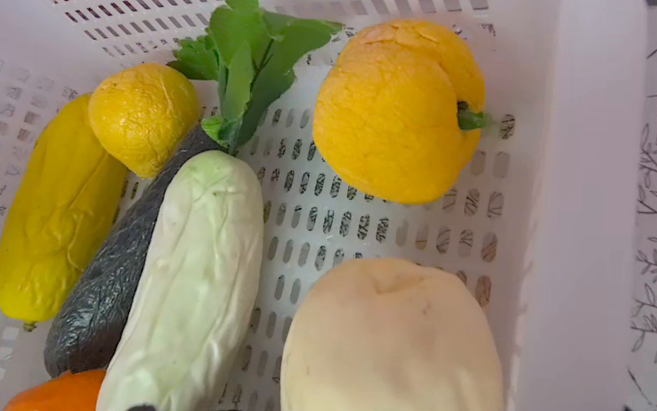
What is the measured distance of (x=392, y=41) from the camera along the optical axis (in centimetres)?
18.0

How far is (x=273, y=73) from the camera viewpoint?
0.746ft

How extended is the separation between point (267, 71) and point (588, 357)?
0.564ft

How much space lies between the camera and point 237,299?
0.693 feet

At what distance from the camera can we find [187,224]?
0.709 ft

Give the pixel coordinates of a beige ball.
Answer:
(389, 396)

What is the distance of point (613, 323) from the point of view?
89mm

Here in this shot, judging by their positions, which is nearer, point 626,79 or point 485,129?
point 626,79

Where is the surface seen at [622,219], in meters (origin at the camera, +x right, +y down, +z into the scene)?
(0.055, 0.002, 0.093)

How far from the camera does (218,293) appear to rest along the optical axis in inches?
8.24

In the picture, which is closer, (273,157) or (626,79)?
(626,79)

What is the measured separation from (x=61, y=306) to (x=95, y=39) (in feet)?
0.457

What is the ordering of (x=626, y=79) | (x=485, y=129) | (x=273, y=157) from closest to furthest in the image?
(x=626, y=79)
(x=485, y=129)
(x=273, y=157)

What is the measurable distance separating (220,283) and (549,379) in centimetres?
14.2

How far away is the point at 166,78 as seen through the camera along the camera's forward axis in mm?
267

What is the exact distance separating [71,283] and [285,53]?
6.66 inches

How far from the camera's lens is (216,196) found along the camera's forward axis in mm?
217

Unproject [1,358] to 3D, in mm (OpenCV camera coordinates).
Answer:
(-180, 77, 320)
